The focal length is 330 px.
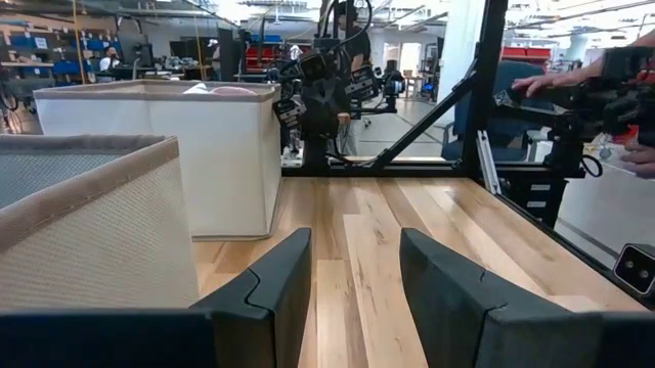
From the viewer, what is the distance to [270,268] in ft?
0.24

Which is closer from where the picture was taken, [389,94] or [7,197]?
[7,197]

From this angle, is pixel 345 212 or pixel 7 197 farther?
pixel 345 212

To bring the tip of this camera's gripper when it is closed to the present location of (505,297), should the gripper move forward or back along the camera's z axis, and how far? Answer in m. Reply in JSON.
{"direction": "back", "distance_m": 0.047}

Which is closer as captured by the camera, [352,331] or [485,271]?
[485,271]

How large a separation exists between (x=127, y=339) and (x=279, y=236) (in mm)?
467

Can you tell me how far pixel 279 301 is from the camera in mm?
61

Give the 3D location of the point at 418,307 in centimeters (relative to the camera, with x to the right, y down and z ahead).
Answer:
(2.4, 3.2, 8.9)

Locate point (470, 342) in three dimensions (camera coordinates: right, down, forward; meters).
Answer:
(0.028, 0.031, 0.065)

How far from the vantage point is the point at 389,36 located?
4335 mm

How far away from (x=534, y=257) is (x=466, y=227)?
4.25 inches

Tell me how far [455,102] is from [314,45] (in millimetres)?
335

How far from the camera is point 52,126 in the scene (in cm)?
42.6

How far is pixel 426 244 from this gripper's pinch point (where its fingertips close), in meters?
0.03

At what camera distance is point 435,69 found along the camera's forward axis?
442.7 cm

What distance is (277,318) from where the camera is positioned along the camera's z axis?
59 mm

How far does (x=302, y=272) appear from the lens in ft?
0.27

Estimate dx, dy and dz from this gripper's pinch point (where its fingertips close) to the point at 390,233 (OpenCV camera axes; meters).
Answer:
(0.083, 0.052, 0.402)

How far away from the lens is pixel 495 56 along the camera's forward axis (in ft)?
2.27

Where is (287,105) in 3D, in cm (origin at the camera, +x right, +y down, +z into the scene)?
(-7.4, -14.1, 57.5)

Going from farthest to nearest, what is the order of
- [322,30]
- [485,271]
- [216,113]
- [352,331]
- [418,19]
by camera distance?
[418,19]
[322,30]
[216,113]
[352,331]
[485,271]

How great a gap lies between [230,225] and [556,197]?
761 millimetres

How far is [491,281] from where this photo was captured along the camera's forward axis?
69mm

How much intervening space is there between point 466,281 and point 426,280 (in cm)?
1.5

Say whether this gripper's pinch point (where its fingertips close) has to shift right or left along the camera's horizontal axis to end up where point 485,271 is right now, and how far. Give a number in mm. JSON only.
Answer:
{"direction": "right", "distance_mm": 24}

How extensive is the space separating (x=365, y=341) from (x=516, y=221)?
1.281 ft

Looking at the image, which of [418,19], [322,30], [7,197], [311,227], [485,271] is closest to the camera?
[485,271]
